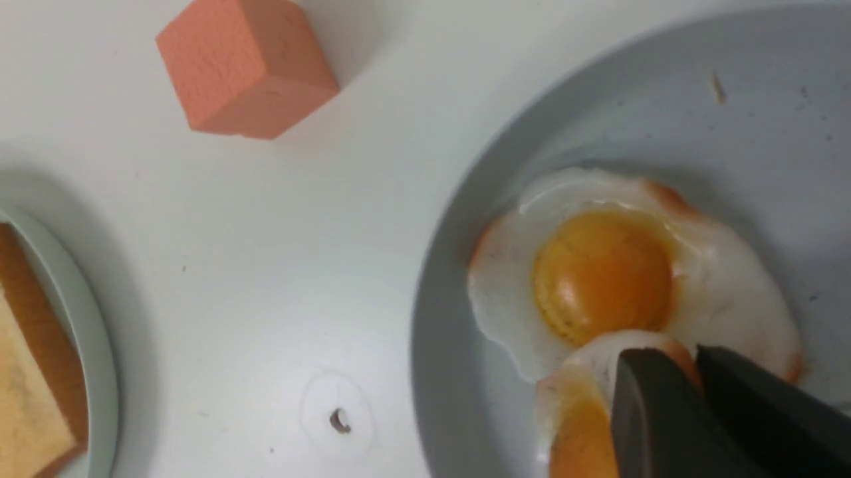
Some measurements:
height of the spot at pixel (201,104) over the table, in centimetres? ~3.7 centimeters
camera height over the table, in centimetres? ~19.0 centimeters
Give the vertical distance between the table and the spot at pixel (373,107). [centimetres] ~0.0 centimeters
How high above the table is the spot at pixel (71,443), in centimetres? ~2.2 centimeters
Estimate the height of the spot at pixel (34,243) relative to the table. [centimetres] ~1.7 centimeters
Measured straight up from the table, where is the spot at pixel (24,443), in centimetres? ~2.3 centimeters
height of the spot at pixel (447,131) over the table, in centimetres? ~0.0 centimeters
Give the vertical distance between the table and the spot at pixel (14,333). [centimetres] ~2.2 centimeters
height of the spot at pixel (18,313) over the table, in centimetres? ~2.1 centimeters
